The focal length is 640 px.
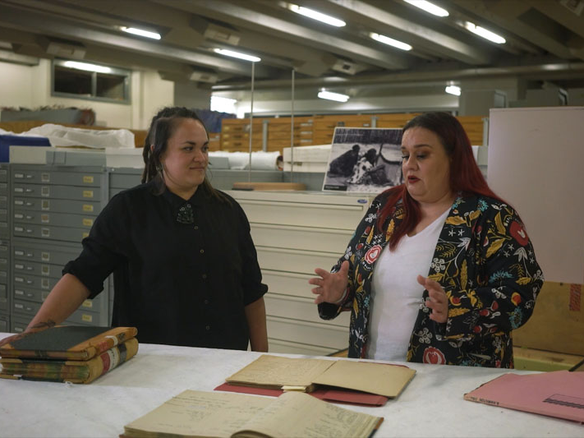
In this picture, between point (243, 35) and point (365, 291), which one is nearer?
point (365, 291)

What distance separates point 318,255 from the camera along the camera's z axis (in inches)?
130

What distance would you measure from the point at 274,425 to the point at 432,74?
11.7 meters

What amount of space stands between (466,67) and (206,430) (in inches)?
459

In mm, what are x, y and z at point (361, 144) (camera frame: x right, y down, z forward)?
(385, -412, 3501)

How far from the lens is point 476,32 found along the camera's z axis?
9.20 meters

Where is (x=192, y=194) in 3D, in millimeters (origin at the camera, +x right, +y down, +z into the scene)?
(-331, -82, 2115)

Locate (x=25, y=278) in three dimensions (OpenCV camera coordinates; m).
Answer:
(-1.76, 0.40, 4.18)

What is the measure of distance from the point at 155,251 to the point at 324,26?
8.59m

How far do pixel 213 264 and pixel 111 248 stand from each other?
0.33 metres

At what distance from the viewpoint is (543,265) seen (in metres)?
3.06

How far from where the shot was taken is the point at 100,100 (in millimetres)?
13281

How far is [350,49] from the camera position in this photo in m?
10.8

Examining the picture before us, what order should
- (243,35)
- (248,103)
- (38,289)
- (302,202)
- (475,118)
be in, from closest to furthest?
(302,202) → (38,289) → (475,118) → (243,35) → (248,103)

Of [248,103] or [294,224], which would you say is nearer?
[294,224]

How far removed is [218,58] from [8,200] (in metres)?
8.83

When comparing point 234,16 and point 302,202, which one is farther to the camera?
point 234,16

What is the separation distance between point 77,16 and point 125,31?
4.27 ft

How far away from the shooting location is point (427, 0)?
7.82 m

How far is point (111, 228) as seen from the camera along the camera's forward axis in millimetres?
2016

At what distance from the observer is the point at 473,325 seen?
168 centimetres

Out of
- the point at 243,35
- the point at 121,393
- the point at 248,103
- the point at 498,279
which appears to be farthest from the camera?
the point at 248,103

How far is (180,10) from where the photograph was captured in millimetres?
9114
